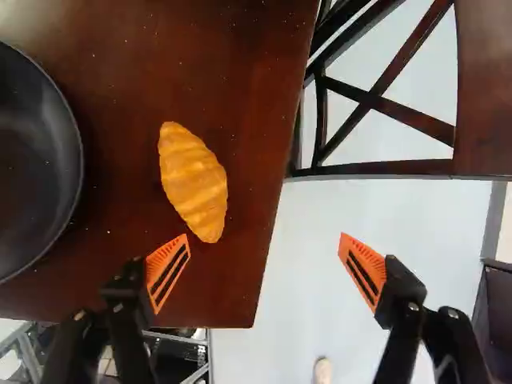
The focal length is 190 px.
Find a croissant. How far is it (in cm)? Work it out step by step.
Position in the image: (194, 180)
Edge pixels: (160, 129), (223, 225)
Apparent size = sqrt((223 - 160)^2 + (225 - 129)^2) = 115 px
Real size ≈ 12.5 cm
Depth = focal length * real size / apparent size = 190 * 12.5 / 115 = 20.7 cm
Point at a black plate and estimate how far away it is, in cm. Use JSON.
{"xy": [49, 128], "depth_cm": 19.1}
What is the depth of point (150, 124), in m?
0.224
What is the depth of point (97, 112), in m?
0.208
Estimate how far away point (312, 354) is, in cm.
115.1
